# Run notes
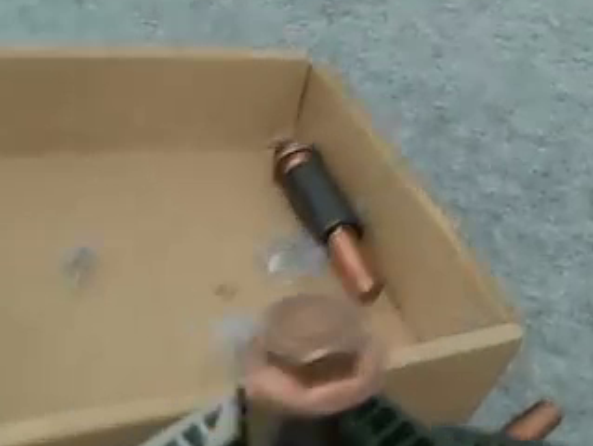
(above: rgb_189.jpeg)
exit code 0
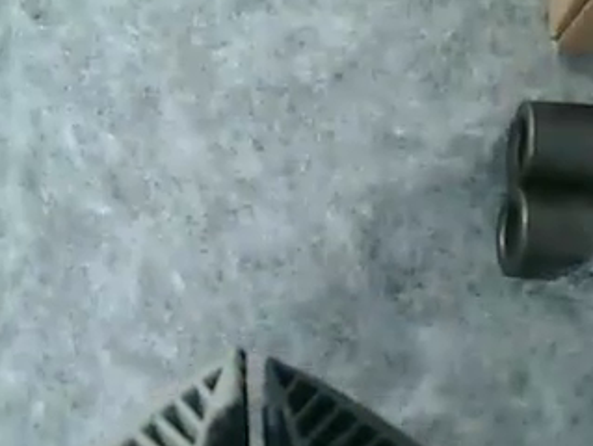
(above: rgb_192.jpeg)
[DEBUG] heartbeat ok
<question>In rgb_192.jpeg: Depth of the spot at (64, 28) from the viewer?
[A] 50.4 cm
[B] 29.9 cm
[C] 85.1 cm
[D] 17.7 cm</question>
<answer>[D]</answer>
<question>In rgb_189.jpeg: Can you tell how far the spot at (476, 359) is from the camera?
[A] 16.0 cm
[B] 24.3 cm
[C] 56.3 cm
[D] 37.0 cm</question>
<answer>[B]</answer>
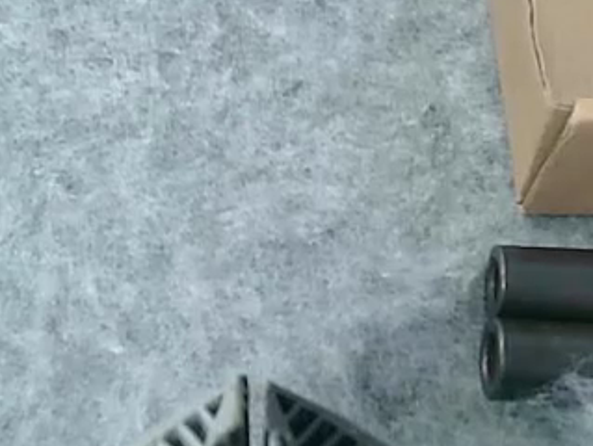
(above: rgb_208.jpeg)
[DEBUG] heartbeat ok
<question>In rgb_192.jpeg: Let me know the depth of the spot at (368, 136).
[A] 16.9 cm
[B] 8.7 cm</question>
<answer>[A]</answer>
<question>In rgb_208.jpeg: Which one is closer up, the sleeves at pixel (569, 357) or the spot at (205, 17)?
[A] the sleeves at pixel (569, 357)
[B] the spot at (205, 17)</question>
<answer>[A]</answer>
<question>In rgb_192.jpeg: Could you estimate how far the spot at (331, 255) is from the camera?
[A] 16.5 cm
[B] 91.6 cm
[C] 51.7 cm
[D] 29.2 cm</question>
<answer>[A]</answer>
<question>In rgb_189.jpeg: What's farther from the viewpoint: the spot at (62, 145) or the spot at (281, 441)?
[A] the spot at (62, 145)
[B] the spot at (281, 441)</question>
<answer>[A]</answer>
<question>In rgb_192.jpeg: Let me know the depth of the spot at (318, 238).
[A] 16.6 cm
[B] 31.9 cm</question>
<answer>[A]</answer>
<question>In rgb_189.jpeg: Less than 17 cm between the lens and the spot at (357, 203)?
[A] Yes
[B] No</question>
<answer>[B]</answer>
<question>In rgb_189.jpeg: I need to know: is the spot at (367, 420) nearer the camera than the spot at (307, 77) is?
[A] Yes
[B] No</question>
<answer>[A]</answer>
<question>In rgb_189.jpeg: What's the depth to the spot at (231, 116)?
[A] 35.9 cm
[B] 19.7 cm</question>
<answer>[A]</answer>
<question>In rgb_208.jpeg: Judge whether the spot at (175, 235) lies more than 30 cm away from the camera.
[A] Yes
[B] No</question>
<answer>[B]</answer>
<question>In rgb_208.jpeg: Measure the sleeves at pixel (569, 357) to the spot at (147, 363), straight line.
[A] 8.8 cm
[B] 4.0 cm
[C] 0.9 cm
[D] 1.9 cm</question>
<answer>[A]</answer>
